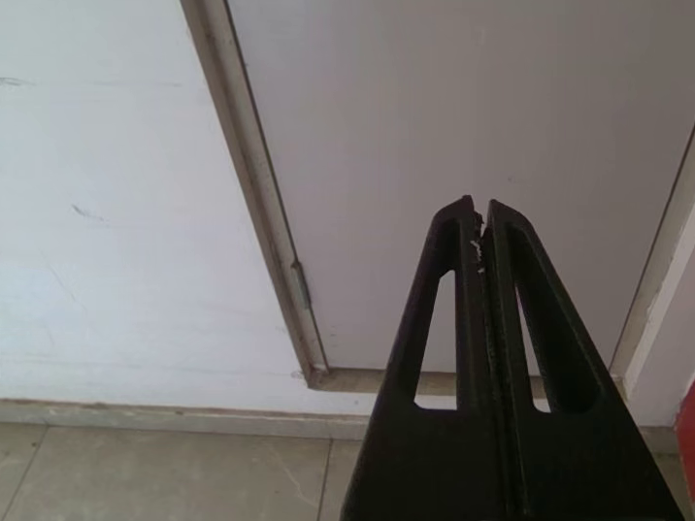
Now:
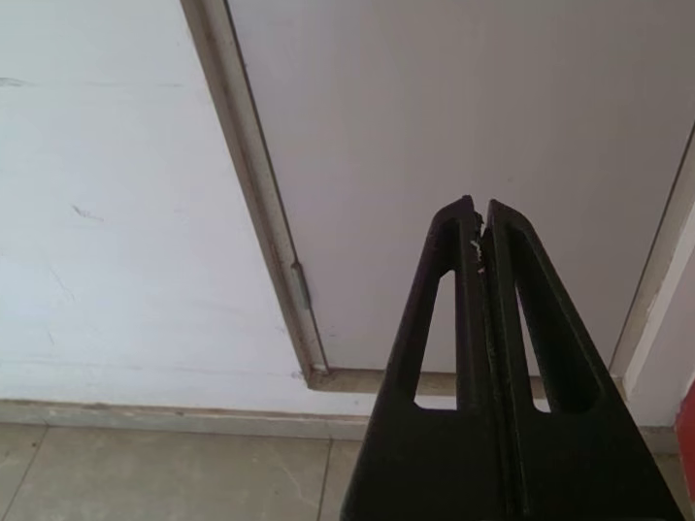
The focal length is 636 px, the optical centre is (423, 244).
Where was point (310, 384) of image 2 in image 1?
[310, 384]
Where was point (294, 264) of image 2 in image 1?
[294, 263]
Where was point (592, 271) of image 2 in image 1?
[592, 271]
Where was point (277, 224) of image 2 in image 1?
[277, 224]
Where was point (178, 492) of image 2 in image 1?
[177, 492]
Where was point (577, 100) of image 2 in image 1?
[577, 100]
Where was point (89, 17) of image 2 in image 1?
[89, 17]
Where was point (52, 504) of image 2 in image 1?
[52, 504]
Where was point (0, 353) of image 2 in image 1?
[0, 353]
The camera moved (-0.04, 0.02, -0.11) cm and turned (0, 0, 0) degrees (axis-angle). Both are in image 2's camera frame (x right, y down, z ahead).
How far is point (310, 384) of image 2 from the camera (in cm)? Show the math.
Match in image 1: (310, 384)
Lens distortion: small
Without the rotation = (310, 384) rotated by (0, 0, 0) degrees = (310, 384)
Disparity in x = 310 - 310 = 0 px, too small to triangulate
Estimated depth ≈ 111.5 cm
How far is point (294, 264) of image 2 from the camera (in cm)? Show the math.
Match in image 1: (294, 263)
Lens distortion: small
Without the rotation = (294, 263) rotated by (0, 0, 0) degrees = (294, 263)
Disparity in y = 263 - 264 = -1 px, too small to triangulate
Estimated depth ≈ 91.6 cm
